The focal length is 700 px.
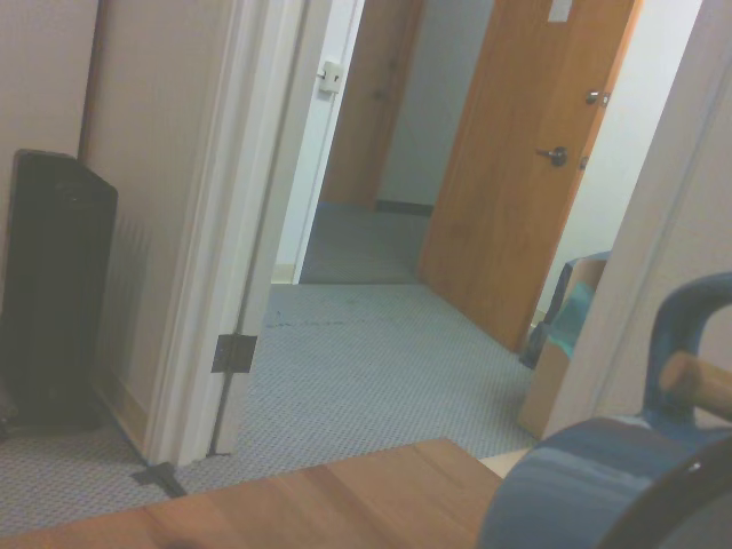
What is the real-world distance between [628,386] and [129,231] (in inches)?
54.88

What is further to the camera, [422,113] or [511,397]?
[422,113]

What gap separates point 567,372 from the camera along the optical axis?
86.3cm

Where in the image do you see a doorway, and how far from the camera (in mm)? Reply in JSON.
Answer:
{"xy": [343, 173], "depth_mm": 5060}

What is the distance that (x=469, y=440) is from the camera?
232.6 centimetres

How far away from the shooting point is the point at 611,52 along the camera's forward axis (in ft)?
9.742

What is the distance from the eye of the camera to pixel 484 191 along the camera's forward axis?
3.660 meters

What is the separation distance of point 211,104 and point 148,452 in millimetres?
869

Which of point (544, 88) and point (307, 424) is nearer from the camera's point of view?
point (307, 424)

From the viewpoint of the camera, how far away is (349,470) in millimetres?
494

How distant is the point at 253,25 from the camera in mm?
1454

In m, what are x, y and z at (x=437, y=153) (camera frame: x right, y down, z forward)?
(0.506, -0.877, 4.827)

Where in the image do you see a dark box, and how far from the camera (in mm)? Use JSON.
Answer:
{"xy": [50, 296], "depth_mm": 1614}

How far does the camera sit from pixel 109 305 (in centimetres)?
191.9

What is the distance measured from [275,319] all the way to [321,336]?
0.716 ft

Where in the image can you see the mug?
(606, 479)

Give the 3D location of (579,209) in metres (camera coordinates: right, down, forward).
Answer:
(0.977, -0.325, 3.203)

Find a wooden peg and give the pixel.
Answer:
[700,384]

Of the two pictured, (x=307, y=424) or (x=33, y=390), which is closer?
(x=33, y=390)

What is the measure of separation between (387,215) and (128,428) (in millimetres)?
3620

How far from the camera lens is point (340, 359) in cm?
269.9
